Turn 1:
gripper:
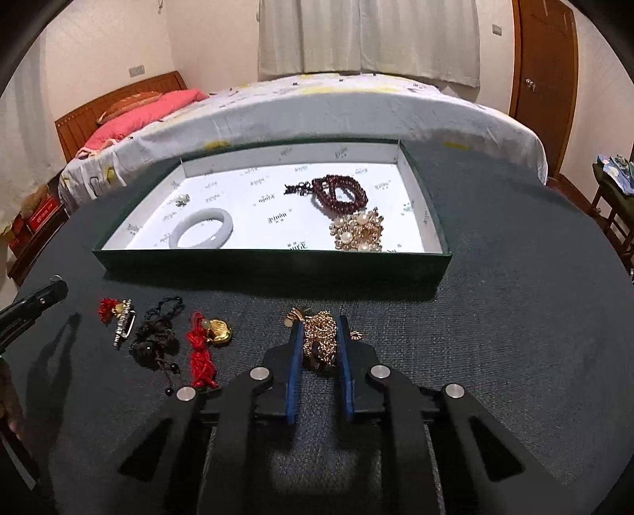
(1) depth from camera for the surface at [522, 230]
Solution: The surface at [522, 230] sits about 0.190 m away.
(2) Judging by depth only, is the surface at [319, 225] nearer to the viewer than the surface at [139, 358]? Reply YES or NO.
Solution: NO
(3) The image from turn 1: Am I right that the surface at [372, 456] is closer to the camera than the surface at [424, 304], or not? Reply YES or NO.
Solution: YES
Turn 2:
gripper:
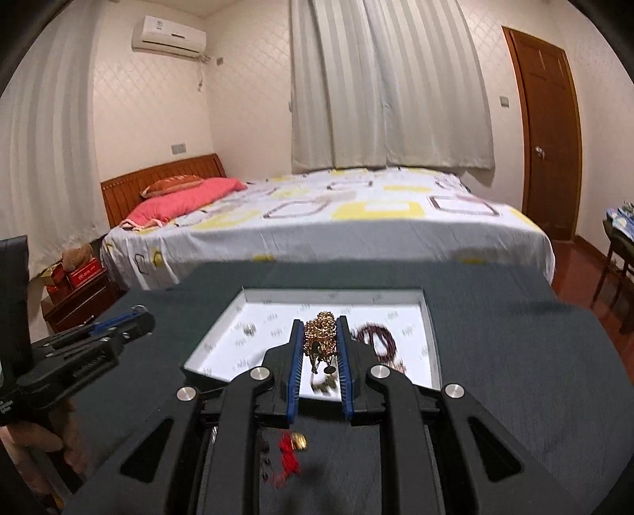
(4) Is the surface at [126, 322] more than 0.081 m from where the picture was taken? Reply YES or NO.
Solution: YES
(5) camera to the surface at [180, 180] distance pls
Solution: Depth: 1.364 m.
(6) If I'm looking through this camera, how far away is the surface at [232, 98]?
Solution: Approximately 1.834 m.
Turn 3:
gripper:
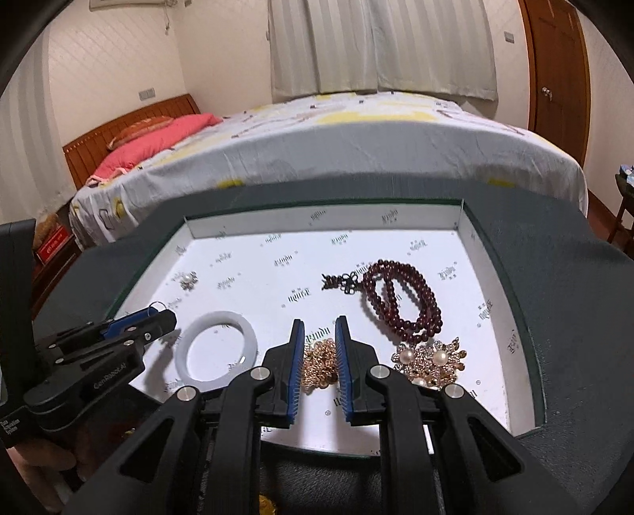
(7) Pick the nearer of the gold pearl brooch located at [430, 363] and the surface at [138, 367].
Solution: Should be the surface at [138, 367].
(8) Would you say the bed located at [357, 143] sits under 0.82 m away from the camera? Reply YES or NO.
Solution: YES
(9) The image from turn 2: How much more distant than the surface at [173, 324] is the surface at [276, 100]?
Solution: Approximately 1.358 m.
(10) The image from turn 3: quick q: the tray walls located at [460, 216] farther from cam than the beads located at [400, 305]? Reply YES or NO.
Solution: YES
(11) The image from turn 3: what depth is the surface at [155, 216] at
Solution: 0.451 m.
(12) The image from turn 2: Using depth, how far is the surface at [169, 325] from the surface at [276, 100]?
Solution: approx 2.111 m
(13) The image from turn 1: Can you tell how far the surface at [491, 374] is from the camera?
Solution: Somewhere near 0.109 m.
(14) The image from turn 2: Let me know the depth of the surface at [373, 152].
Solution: The depth is 1.702 m.
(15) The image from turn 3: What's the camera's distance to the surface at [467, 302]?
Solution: Roughly 0.160 m.
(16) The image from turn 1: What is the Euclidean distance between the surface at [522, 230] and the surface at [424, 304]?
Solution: Just about 0.166 m.
